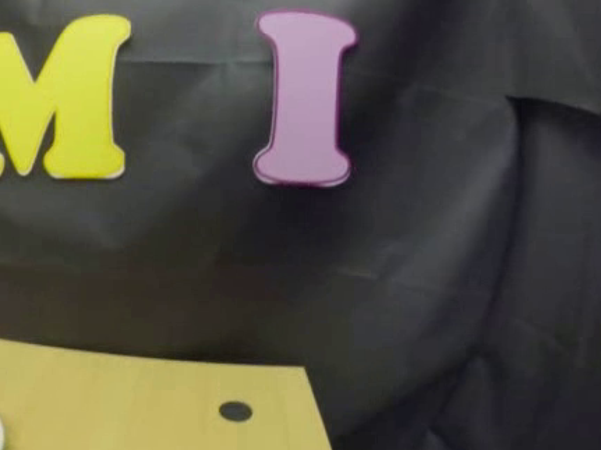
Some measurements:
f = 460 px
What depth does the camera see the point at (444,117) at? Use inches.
30.9 in.
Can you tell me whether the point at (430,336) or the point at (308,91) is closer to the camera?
The point at (308,91).
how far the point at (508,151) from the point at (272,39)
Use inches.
18.9 in.
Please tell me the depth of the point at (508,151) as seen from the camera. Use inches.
32.1 in.
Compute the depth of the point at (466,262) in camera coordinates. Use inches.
33.0 in.
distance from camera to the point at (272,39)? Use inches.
27.0 in.
